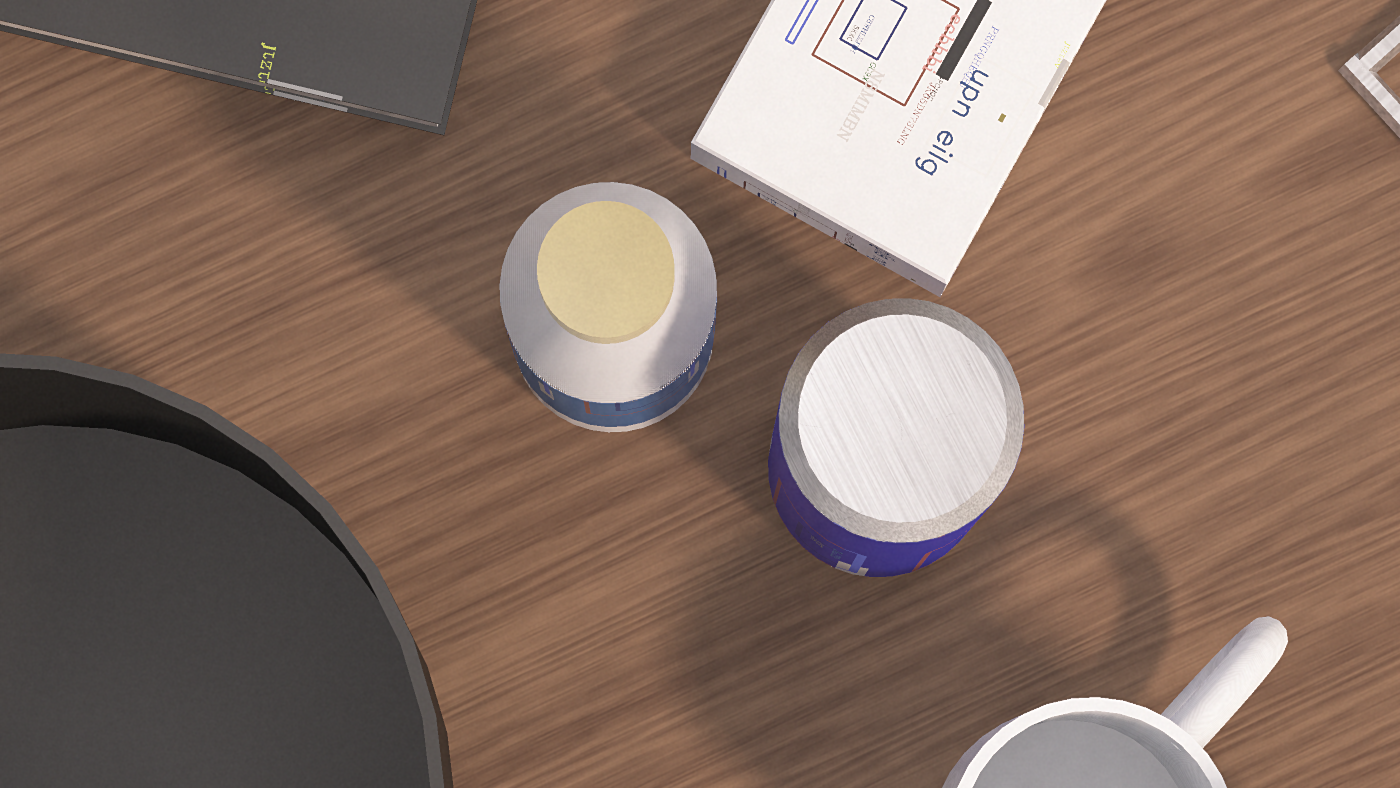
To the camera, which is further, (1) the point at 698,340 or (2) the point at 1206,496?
(2) the point at 1206,496

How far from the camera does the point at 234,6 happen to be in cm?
117.4

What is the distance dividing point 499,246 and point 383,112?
4.3 centimetres

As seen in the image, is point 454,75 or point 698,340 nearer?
point 698,340

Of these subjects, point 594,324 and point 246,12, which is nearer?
point 594,324

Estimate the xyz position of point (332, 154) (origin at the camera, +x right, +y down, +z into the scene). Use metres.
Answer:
(-0.090, -0.058, 1.190)

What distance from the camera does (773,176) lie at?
3.809 feet

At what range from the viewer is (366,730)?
117.2 cm

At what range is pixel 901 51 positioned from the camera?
116.4 cm

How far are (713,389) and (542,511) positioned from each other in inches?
2.01

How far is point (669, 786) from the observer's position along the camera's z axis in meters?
1.18

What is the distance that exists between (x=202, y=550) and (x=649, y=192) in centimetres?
15.6

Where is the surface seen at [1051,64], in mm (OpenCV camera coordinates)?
(84, -79, 1164)

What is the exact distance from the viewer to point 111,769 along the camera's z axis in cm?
117.1

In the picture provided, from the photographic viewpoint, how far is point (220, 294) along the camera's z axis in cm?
118.6

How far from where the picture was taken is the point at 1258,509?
1182 mm

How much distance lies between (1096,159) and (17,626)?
28.5cm

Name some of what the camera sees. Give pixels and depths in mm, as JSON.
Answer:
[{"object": "bottle", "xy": [610, 305], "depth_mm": 1061}, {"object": "mug", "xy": [1126, 730], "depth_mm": 1156}]
